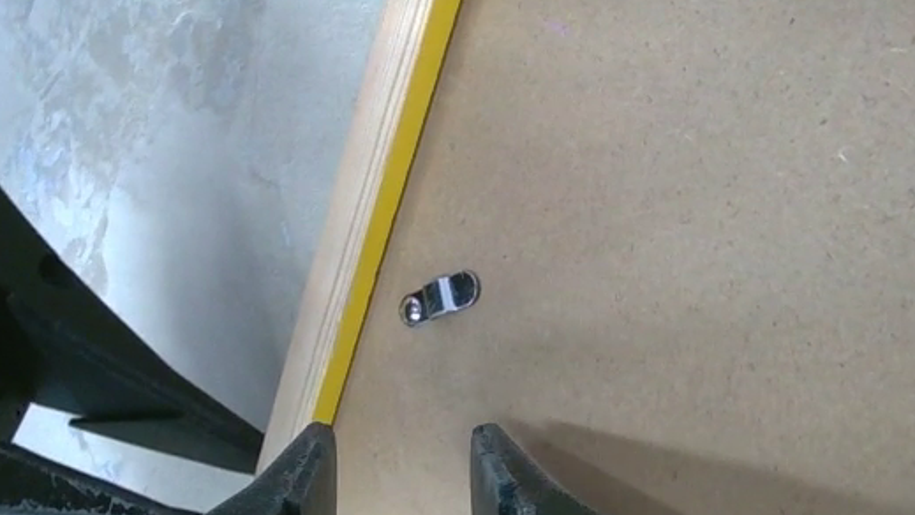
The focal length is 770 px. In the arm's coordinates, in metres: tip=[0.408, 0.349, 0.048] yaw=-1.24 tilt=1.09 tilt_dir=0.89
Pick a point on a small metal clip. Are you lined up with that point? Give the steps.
Small metal clip: pixel (450, 293)
Where the gripper would land, going straight down: (481, 427)
Error right in the picture ≈ -0.006 m
Error up in the picture ≈ 0.029 m
Picture right, in the arm's axes = (cos(yaw), sin(yaw)) = (cos(-1.24), sin(-1.24)) = (0.325, -0.946)
Picture up, in the arm's axes = (-sin(yaw), cos(yaw)) = (0.946, 0.325)
Move = error right × picture right + error up × picture up = -0.006 × (0.325, -0.946) + 0.029 × (0.946, 0.325) = (0.025, 0.015) m
Target = tip + move = (0.408, 0.349) + (0.025, 0.015) = (0.433, 0.364) m
Distance to move = √(0.025² + 0.015²) = 0.029 m
Lined up (within 0.02 m)? 0.029 ≥ 0.02, so no
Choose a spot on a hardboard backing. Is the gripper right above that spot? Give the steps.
Hardboard backing: pixel (778, 184)
Where the gripper would land, going straight down: (481, 427)
Error right in the picture ≈ 0.061 m
Error up in the picture ≈ 0.043 m
Picture right, in the arm's axes = (cos(yaw), sin(yaw)) = (cos(-1.24), sin(-1.24)) = (0.325, -0.946)
Picture up, in the arm's axes = (-sin(yaw), cos(yaw)) = (0.946, 0.325)
Move = error right × picture right + error up × picture up = 0.061 × (0.325, -0.946) + 0.043 × (0.946, 0.325) = (0.061, -0.044) m
Target = tip + move = (0.408, 0.349) + (0.061, -0.044) = (0.469, 0.305) m
Distance to move = √(0.061² + (-0.044)²) = 0.075 m
Lined up (within 0.02 m)? 0.075 ≥ 0.02, so no
